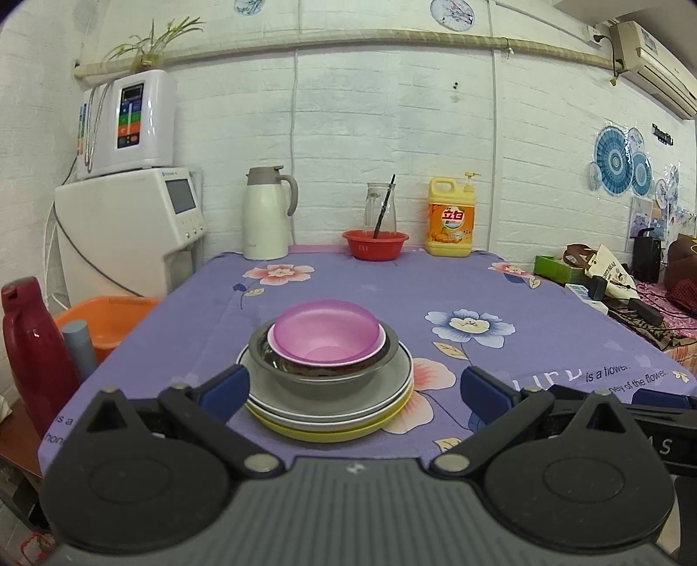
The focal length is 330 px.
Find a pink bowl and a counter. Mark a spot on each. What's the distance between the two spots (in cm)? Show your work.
Pink bowl: at (327, 335), depth ≈ 33.2 cm
Counter: at (348, 287), depth ≈ 64.4 cm
Gap across the image ≈ 5.4 cm
Depth gap = 64.4 - 33.2 = 31.2 cm
Straight-line distance = sqrt(gap across the image^2 + depth gap^2) = sqrt(5.4^2 + 31.2^2) = 31.7 cm
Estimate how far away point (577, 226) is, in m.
1.09
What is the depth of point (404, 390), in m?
0.28
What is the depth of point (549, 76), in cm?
87.9
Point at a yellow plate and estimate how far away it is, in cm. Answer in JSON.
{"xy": [330, 430], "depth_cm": 24.5}
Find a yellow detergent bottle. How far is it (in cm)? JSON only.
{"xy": [451, 217], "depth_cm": 90.8}
